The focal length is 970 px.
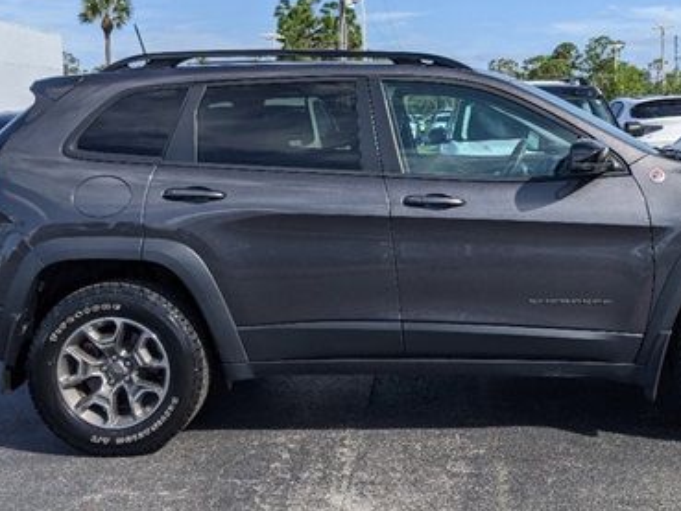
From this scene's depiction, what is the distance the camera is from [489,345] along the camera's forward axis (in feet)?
14.1

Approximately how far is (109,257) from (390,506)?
1659 mm

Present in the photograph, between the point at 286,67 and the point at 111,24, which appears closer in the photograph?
the point at 286,67

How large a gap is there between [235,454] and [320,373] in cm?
54

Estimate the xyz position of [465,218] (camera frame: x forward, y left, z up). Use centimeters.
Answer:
(421, -55, 16)

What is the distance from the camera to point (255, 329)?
14.6 ft

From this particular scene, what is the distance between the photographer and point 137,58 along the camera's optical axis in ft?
16.0

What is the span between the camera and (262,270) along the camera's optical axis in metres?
4.38

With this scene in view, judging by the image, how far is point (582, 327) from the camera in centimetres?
424

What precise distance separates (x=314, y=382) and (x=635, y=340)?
203cm

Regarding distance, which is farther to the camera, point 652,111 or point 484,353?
point 652,111

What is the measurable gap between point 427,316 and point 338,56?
1.37 m

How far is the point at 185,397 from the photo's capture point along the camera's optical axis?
4515 millimetres

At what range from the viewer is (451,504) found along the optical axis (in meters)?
3.91

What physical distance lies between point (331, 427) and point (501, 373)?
38.3 inches

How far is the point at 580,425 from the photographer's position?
4689 mm

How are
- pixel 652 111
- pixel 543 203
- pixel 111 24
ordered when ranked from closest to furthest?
pixel 543 203 → pixel 652 111 → pixel 111 24

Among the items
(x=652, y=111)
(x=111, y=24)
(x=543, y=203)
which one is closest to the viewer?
(x=543, y=203)

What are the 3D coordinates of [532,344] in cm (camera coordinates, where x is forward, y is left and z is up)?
(427, -85, -39)

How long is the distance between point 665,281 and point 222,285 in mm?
1962

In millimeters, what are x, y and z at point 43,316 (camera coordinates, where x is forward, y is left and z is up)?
(4726, 1387, -280)

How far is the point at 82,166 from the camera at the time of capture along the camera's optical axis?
14.9 ft
